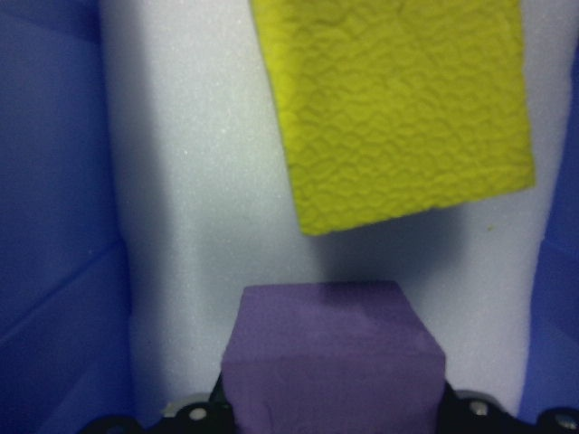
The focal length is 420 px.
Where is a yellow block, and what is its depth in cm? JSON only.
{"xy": [397, 109], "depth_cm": 9.7}
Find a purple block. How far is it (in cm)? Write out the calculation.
Location: (329, 352)
Endpoints: (223, 358), (444, 358)
Size in pixels = 444 - 223 = 221 px
Real size ≈ 5.9 cm
Depth = focal length · real size / size in pixels = 420 · 5.9 / 221 = 11.2 cm
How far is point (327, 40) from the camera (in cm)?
9.3
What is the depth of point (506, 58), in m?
0.094
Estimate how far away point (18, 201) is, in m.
0.109
